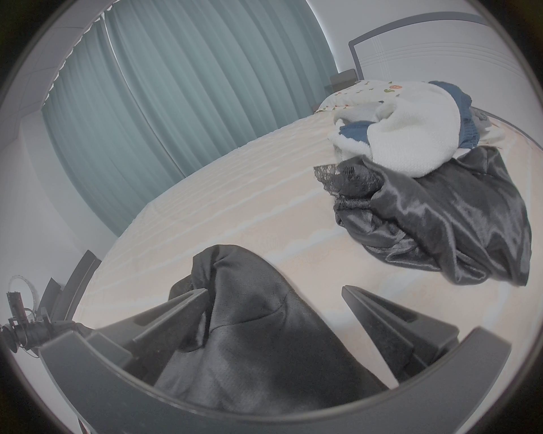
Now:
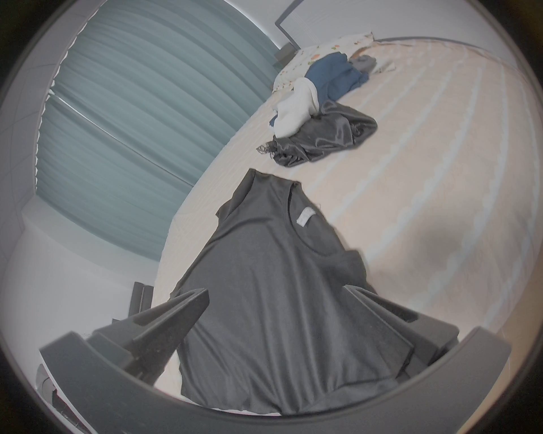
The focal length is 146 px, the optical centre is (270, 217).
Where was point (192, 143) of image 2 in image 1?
[204, 131]
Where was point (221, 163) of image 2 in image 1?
[224, 165]
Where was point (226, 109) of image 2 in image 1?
[256, 110]
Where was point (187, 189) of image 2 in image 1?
[177, 177]
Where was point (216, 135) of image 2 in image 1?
[234, 133]
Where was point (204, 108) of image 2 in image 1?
[235, 98]
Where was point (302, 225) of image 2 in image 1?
out of view
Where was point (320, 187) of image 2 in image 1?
out of view
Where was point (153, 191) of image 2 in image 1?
[142, 164]
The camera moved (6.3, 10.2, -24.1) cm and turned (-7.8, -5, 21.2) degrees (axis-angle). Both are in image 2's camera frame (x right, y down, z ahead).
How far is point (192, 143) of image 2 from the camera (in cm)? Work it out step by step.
Match in image 1: (204, 131)
Lens distortion: too large to triangulate
Estimated depth ≈ 129.6 cm
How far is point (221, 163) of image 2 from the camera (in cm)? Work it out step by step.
Match in image 1: (224, 165)
Lens distortion: small
Corrected for the turn = (224, 165) rotated by (7.8, 5, -21.2) degrees = (216, 163)
Parallax in x = 216 − 221 = -5 px, too small to triangulate
Estimated depth ≈ 85.5 cm
